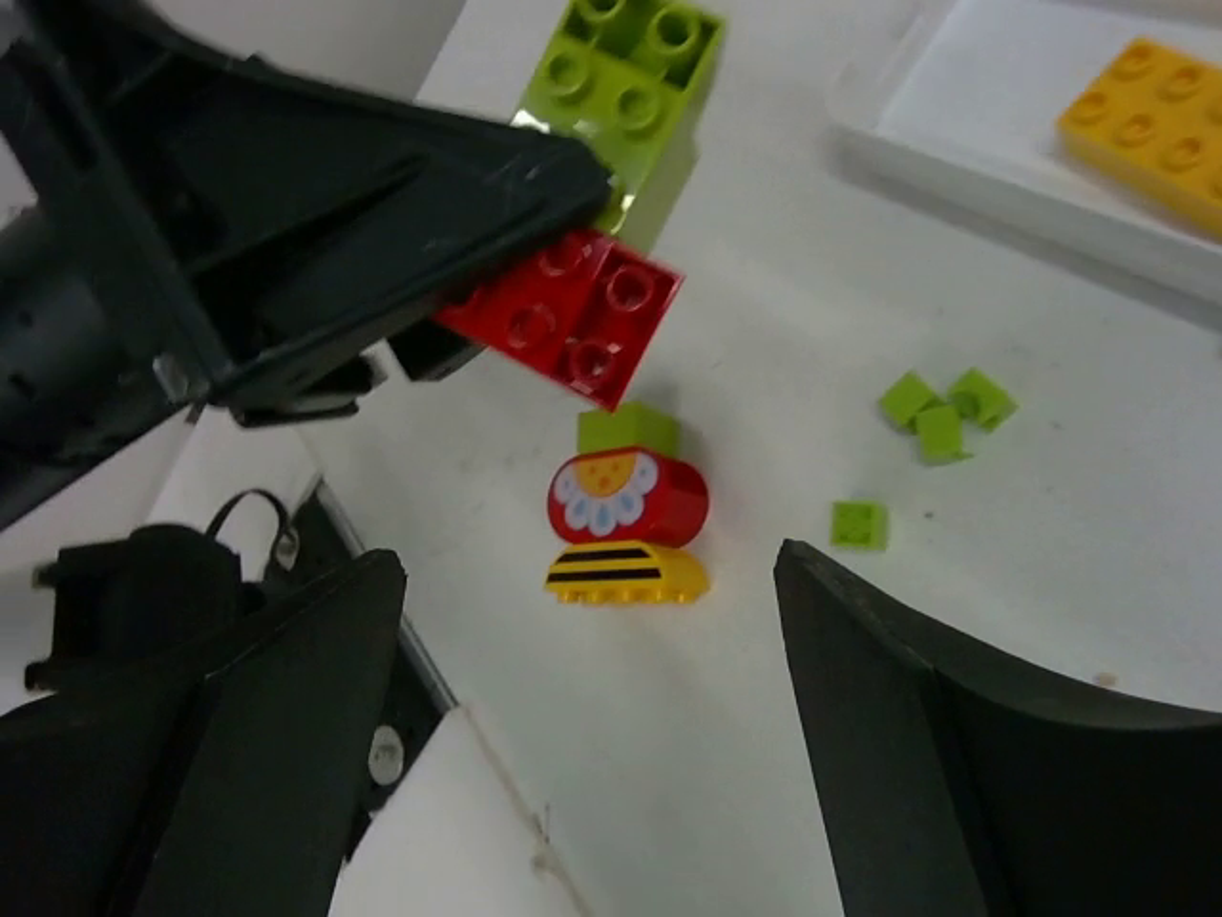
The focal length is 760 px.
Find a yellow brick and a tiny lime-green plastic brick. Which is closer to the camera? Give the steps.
Yellow brick: at (1142, 123), depth ≈ 22.0 cm
Tiny lime-green plastic brick: at (860, 524), depth ≈ 26.1 cm
Comparison: 22.0 < 26.1
Answer: yellow brick
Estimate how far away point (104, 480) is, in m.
0.636
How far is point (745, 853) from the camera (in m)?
0.277
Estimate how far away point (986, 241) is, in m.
0.265
